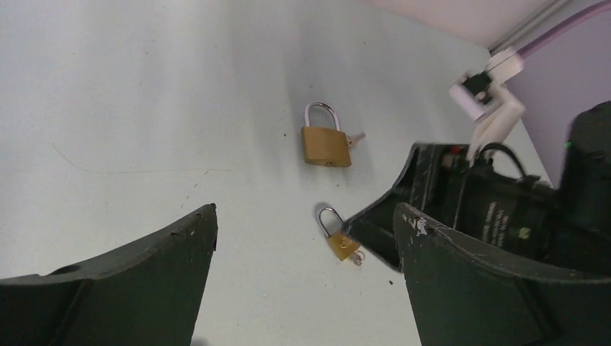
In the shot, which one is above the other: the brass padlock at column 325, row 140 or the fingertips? the brass padlock at column 325, row 140
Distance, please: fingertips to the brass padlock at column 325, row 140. about 27.2 cm
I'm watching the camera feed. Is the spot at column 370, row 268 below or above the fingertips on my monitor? below
